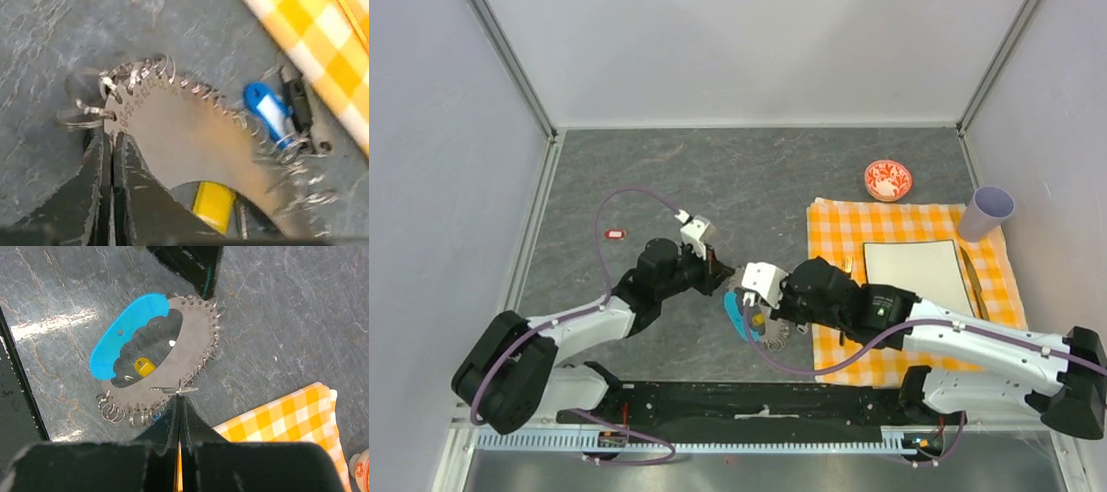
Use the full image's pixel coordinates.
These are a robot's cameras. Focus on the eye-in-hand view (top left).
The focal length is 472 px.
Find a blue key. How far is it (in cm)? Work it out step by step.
Location: (267, 113)
Opposite edges: (249, 84), (293, 141)
Apparent size = √((293 - 249)² + (141 - 84)²) = 72 px
Actual size ≈ 4.4 cm
Depth = focal length × actual size / apparent size = 472 × 4.4 / 72 = 28.8 cm
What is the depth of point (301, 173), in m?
0.282
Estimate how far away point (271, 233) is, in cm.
26.4
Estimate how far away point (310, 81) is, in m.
0.302
